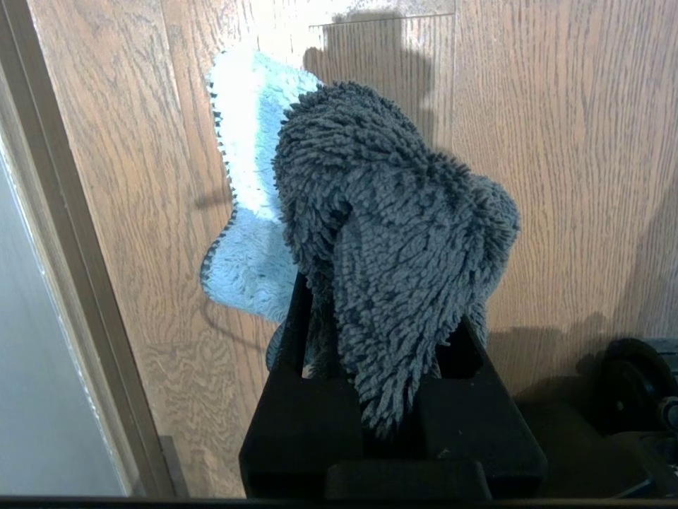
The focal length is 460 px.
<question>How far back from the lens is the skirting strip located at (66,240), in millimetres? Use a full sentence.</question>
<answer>The estimated depth of the skirting strip located at (66,240) from the camera is 474 mm.</answer>
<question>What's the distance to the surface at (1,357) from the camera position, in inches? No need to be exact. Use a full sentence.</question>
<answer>From the lens, the surface at (1,357) is about 16 in away.</answer>
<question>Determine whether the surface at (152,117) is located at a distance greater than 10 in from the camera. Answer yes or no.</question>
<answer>yes</answer>
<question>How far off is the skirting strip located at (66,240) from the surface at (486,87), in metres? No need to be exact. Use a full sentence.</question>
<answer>The vector from the surface at (486,87) to the skirting strip located at (66,240) has a length of 0.46 m.</answer>
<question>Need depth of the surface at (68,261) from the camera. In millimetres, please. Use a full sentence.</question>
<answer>Relative to the camera, the surface at (68,261) sits at a depth of 476 mm.</answer>
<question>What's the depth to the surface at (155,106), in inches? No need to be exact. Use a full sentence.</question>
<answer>The z-distance from the camera to the surface at (155,106) is 18 in.</answer>
